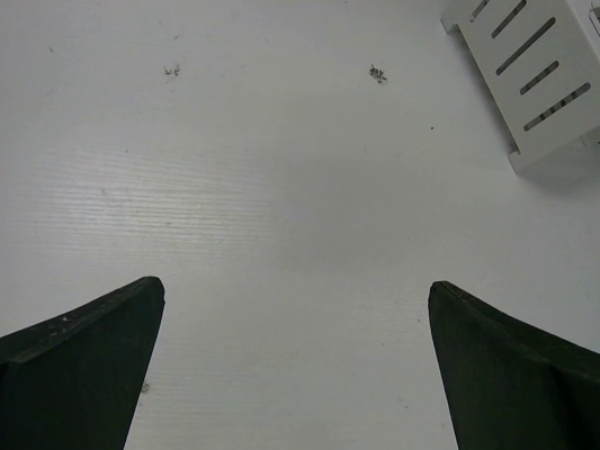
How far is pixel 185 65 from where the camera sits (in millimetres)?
409

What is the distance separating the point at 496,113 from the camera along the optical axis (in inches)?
18.03

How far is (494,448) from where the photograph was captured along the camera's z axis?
94 mm

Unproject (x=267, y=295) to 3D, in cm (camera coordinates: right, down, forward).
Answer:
(-2.7, 5.8, 36.5)

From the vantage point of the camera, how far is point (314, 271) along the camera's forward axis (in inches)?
14.86

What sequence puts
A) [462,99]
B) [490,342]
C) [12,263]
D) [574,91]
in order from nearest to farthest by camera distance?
[490,342] → [12,263] → [574,91] → [462,99]

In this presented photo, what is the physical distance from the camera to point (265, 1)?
17.46 inches

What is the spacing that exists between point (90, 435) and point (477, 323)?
96 millimetres

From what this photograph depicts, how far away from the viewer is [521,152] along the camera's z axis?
0.428 meters

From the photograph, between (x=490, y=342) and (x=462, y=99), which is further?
(x=462, y=99)

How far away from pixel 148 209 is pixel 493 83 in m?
0.349

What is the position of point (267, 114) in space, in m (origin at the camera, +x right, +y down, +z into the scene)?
(-0.030, -0.102, 0.410)

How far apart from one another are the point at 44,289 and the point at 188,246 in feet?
0.367

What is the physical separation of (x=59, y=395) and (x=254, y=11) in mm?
426

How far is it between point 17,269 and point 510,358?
360 millimetres

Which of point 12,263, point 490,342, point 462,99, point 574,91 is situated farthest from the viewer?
point 462,99

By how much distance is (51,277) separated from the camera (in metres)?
0.340

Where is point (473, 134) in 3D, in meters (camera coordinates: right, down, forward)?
(0.177, -0.092, 0.445)

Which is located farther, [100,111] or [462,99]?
[462,99]

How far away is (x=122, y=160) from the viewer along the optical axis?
37.4 cm

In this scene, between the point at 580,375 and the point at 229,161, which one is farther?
the point at 229,161

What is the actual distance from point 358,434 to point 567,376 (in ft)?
1.034

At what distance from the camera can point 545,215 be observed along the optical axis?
43.6cm
